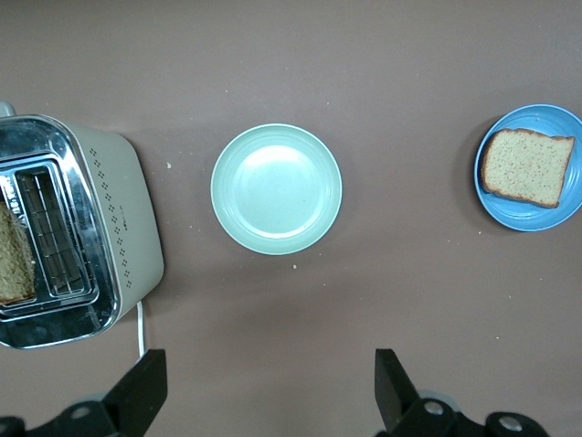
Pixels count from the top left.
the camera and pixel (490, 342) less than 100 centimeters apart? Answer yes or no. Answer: yes
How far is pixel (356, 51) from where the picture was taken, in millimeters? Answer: about 541 millimeters
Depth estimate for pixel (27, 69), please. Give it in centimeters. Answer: about 52.7 centimeters
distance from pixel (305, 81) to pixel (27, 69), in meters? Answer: about 0.413 meters
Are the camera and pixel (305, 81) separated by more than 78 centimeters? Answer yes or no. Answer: no
